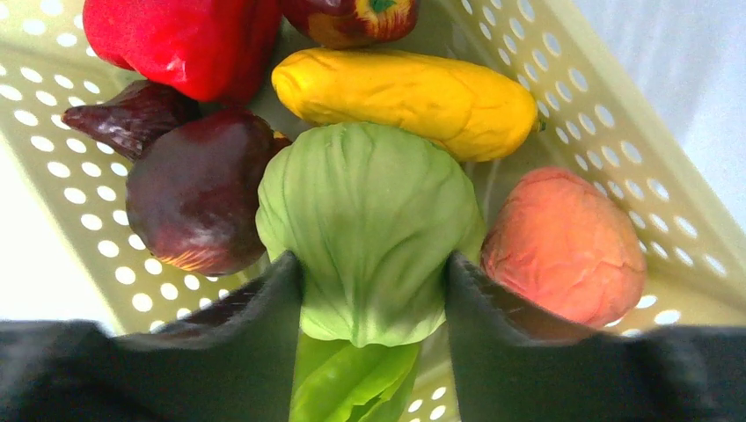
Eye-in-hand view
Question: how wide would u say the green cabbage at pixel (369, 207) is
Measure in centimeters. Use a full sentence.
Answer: To fit around the green cabbage at pixel (369, 207), the fingers should spread 7 centimeters.

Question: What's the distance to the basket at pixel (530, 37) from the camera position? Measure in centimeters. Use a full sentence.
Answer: From the viewpoint of this photo, the basket at pixel (530, 37) is 14 centimeters away.

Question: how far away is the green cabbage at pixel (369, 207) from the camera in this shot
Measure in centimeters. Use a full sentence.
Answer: The camera sees the green cabbage at pixel (369, 207) at a depth of 12 centimeters.

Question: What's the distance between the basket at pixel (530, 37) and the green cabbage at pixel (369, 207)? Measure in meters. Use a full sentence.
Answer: The direct distance between the basket at pixel (530, 37) and the green cabbage at pixel (369, 207) works out to 0.09 meters.

